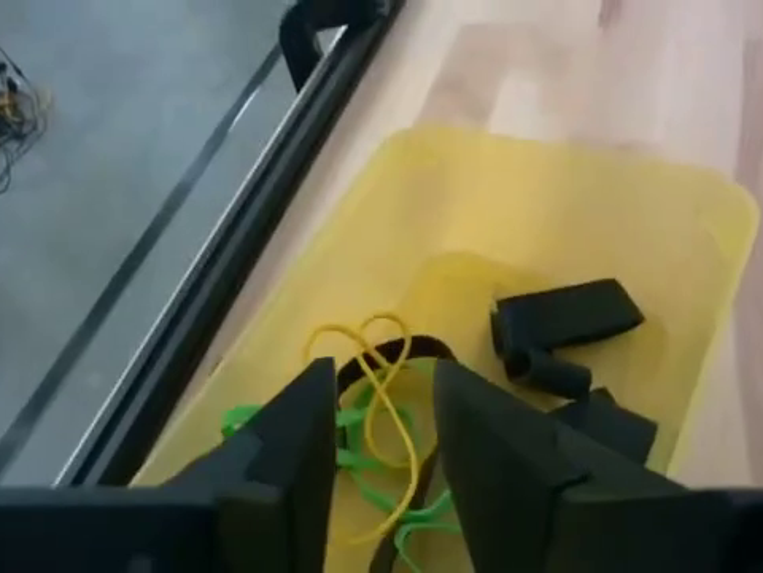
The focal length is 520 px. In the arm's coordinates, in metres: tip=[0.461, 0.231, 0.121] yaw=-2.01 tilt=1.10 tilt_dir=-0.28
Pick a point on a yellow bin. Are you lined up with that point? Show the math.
Yellow bin: at (482, 217)
Spot straight below the gripper: (444, 510)
Gap right in the image ≈ 0.034 m
Gap up in the image ≈ 0.110 m
Image right, in the arm's axes = (cos(yaw), sin(yaw)) = (cos(-2.01), sin(-2.01)) = (-0.425, -0.905)
Image up, in the arm's axes = (-sin(yaw), cos(yaw)) = (0.905, -0.425)
Move = gap right · image right + gap up · image up = 0.034 · (-0.425, -0.905) + 0.110 · (0.905, -0.425) = (0.085, -0.078) m
Target = tip + move = (0.461, 0.231) + (0.085, -0.078) = (0.546, 0.153) m
Length of the move = √(0.085² + (-0.078)²) = 0.115 m
Lined up (within 0.02 m)? 0.115 ≥ 0.02, so no
